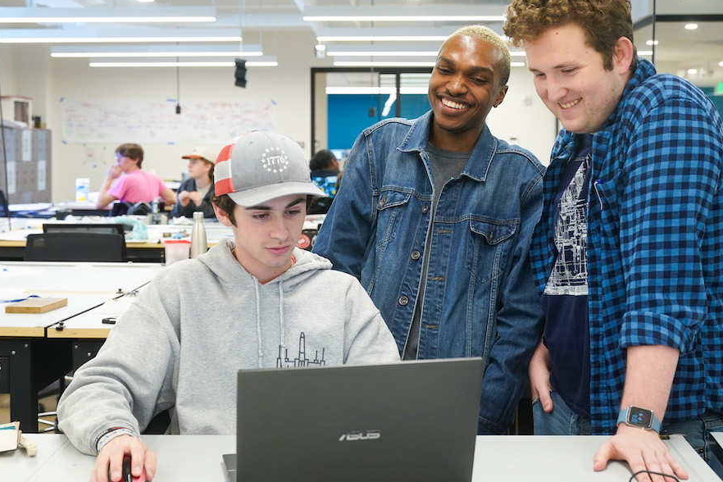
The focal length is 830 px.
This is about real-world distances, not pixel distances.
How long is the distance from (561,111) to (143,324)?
0.91 meters

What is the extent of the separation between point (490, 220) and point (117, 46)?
9.57m

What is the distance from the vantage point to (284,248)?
5.34ft

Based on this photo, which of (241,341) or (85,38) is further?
(85,38)

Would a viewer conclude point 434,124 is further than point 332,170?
No

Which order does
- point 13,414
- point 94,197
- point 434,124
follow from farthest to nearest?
point 94,197
point 13,414
point 434,124

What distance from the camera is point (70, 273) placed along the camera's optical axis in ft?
12.3

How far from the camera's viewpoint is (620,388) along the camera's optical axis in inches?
64.7

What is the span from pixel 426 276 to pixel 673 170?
73 centimetres

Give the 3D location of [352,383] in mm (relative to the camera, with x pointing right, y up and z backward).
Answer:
(-14, -204, -1196)

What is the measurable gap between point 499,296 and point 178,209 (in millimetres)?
5130

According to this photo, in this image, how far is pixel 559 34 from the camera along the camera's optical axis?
1.57 meters

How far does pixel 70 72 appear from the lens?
491 inches

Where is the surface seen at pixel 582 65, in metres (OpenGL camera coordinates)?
(0.41, 0.33, -1.58)

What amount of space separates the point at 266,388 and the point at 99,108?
39.7 feet

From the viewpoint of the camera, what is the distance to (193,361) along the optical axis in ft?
5.26

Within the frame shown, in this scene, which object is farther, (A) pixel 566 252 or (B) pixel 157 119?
(B) pixel 157 119

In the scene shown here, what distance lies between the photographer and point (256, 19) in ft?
33.9

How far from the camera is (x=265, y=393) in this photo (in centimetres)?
117

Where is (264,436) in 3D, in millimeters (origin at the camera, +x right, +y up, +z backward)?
(-141, -282, -1194)

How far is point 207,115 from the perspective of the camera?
12.4m

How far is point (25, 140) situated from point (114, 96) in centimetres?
185

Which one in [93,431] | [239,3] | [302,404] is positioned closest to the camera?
[302,404]
